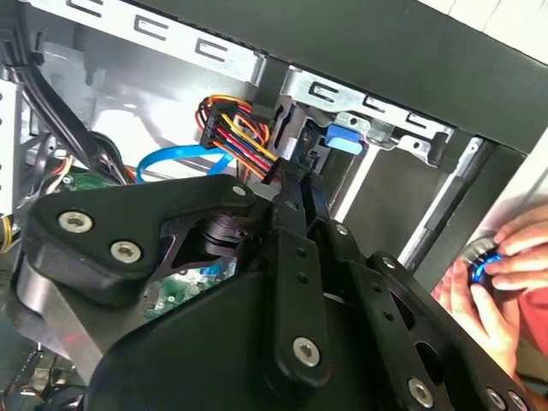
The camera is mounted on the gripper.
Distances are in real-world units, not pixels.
Input: Can you estimate how far the spot at <181, 124> is from the spot at <187, 40>? Answer in a sentence.
Output: A string stretched from the spot at <187, 40> to the spot at <181, 124> would measure 18.7 cm.
Input: whether the spot at <181, 124> is farther from the viewer than the spot at <187, 40>
Write 1 for yes and 0 for no.
Output: 1
Input: Say the depth of the spot at <360, 362>. Answer in a sentence.
Output: The camera sees the spot at <360, 362> at a depth of 7.4 cm.
Input: What's the spatial distance between the spot at <62, 60> and the spot at <360, 362>? Answer in a sentence.
Output: Measured point to point, the spot at <62, 60> and the spot at <360, 362> are 24.5 cm apart.
Input: What's the range from the camera to the spot at <327, 279>? Answer in a sentence.
Output: The distance from the camera to the spot at <327, 279> is 10.8 cm.
Input: How much distance separates the camera from the spot at <31, 193>? Answer in a sentence.
Output: The photo places the spot at <31, 193> at a depth of 23.3 cm.
Input: Using depth, how far is the spot at <327, 279> from the spot at <338, 115>? Answer in a sentence.
Output: The spot at <327, 279> and the spot at <338, 115> are 8.0 cm apart.
